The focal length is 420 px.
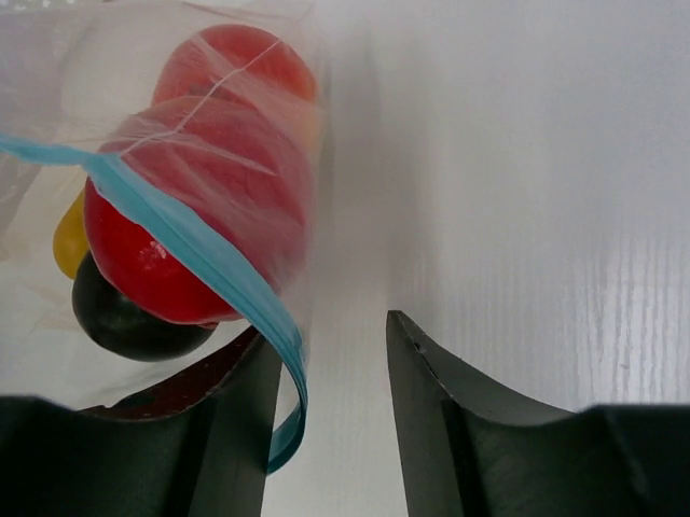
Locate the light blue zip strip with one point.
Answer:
(183, 232)

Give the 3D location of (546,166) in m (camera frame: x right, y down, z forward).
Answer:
(0.105, -0.050, 0.219)

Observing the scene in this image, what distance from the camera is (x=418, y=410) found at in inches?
3.94

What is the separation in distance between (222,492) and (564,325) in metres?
0.191

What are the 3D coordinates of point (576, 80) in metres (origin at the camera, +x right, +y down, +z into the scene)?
(0.120, -0.094, 0.216)

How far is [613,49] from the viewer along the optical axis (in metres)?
0.210

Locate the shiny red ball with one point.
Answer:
(148, 239)

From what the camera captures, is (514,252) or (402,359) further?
(514,252)

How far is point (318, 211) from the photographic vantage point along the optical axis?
0.263 meters

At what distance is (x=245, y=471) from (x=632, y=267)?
0.658 ft

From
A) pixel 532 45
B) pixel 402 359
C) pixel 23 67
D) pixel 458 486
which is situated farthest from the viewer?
pixel 23 67

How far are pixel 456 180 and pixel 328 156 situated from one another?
0.080 m

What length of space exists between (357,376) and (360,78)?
18.0cm

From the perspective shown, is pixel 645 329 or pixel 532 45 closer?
pixel 645 329

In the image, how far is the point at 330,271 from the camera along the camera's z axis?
0.259 meters

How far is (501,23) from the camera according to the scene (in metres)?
0.229

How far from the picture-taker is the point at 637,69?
207mm

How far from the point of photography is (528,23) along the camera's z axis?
0.225 meters

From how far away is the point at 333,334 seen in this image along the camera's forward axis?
256mm
